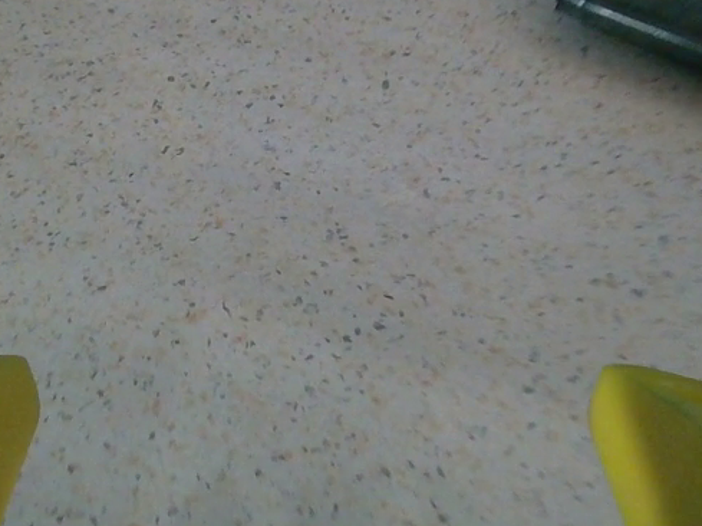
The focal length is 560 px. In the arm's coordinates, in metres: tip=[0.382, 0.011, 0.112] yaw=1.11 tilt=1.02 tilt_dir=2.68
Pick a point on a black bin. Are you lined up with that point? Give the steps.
Black bin: pixel (648, 9)
Where the gripper would land if lowered straight down: (315, 457)
Error right in the picture ≈ 0.133 m
Error up in the picture ≈ 0.157 m
Picture right, in the arm's axes = (cos(yaw), sin(yaw)) = (cos(1.11), sin(1.11)) = (0.445, 0.896)
Picture up, in the arm's axes = (-sin(yaw), cos(yaw)) = (-0.896, 0.445)
Move = error right · picture right + error up · picture up = 0.133 · (0.445, 0.896) + 0.157 · (-0.896, 0.445) = (-0.081, 0.189) m
Goal = tip + move = (0.382, 0.011) + (-0.081, 0.189) = (0.301, 0.200) m
Distance to move = √((-0.081)² + 0.189²) = 0.206 m
Lined up (within 0.02 m)? 0.206 ≥ 0.02, so no
